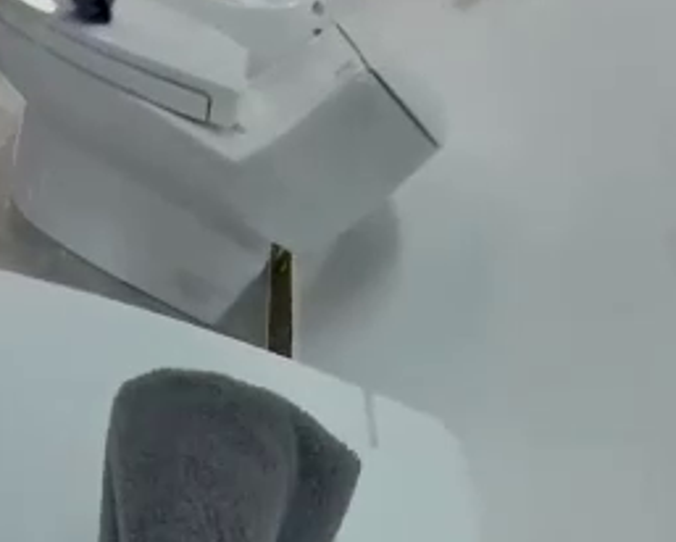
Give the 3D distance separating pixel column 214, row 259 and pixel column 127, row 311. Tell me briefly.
About 61.5 cm apart.

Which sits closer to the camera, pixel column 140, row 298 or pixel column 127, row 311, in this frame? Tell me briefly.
Pixel column 127, row 311 sits closer.

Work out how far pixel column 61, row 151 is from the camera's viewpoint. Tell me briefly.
Approximately 63.1 cm.

